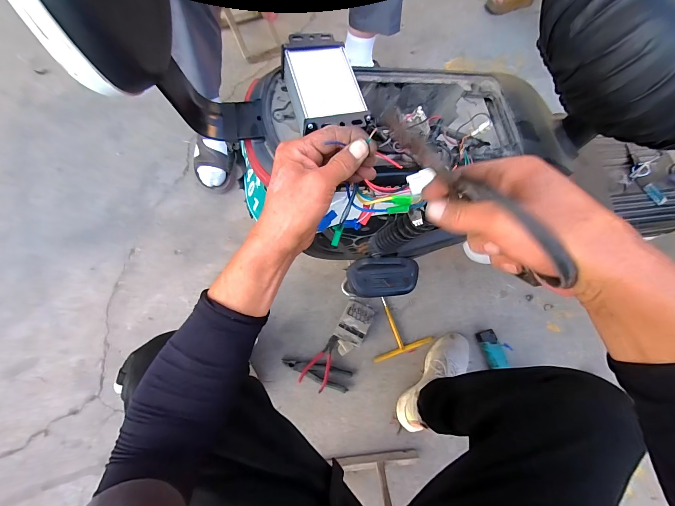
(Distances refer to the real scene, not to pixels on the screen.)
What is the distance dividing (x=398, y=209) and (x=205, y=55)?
26.44 inches

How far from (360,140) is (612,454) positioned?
1.376 ft

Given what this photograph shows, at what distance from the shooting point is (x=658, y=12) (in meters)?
0.242

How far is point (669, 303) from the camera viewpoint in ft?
0.520

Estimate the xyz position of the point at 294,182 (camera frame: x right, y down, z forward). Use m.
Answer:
(-0.036, -0.059, 0.256)

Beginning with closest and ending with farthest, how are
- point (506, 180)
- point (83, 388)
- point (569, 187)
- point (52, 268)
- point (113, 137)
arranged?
point (569, 187) < point (506, 180) < point (83, 388) < point (52, 268) < point (113, 137)

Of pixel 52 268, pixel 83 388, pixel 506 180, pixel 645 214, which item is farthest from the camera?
pixel 52 268

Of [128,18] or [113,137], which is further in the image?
[113,137]

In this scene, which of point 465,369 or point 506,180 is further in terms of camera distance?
point 465,369

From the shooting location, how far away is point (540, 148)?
0.394 metres

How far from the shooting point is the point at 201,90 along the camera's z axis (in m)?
0.738

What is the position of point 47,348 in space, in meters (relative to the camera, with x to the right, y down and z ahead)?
(-0.771, 0.254, 0.808)

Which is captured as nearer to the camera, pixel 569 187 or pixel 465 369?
pixel 569 187

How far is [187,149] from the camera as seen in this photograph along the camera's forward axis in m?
1.002

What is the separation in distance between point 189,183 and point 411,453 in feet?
3.264

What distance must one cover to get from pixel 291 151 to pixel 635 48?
0.300 metres

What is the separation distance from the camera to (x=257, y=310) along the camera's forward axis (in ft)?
0.937

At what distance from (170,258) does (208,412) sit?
74.4cm

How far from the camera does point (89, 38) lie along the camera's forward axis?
0.178 metres

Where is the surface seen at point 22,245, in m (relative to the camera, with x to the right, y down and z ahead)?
(-0.900, -0.021, 0.871)

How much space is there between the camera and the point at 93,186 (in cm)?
93.6

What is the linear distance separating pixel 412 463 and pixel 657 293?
779 mm

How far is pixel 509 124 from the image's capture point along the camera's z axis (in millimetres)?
403
